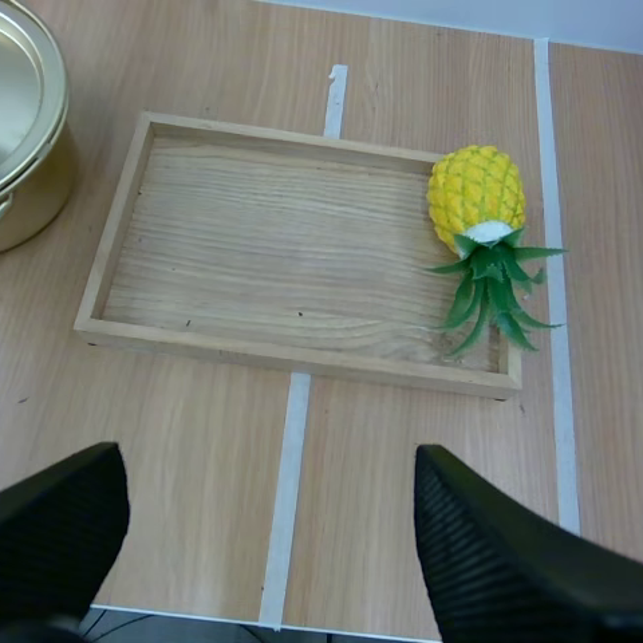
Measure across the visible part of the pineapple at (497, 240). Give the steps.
Actual size ≈ 11.3 cm
Endpoints: (490, 146), (504, 334)
Apparent size = √((504 - 490)² + (334 - 146)²) = 189 px
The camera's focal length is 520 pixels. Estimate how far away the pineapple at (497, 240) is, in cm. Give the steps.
Distance from the camera = focal length · actual size / apparent size = 520 · 11.3 / 189 = 31.1 cm
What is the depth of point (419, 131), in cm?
39.0
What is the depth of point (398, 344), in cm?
32.2
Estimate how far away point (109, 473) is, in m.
0.108
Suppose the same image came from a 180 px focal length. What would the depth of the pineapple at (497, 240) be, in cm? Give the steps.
Distance from the camera = focal length · actual size / apparent size = 180 · 11.3 / 189 = 10.8 cm
